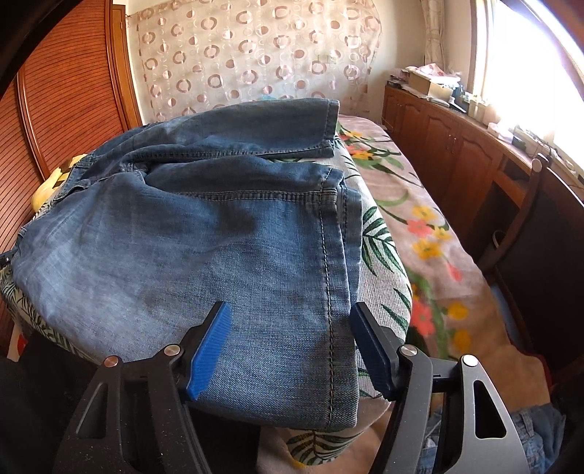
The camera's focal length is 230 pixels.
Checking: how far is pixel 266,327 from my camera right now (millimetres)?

Approximately 103 millimetres.

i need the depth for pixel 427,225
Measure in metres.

Looks like 0.565 metres.

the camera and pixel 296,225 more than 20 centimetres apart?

No.

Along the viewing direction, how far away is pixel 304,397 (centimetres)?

Somewhere near 8.3 centimetres.

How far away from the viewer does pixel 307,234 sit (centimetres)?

I'd say 13.2 centimetres.

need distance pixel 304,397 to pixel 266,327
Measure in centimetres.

Around 3.8 centimetres.

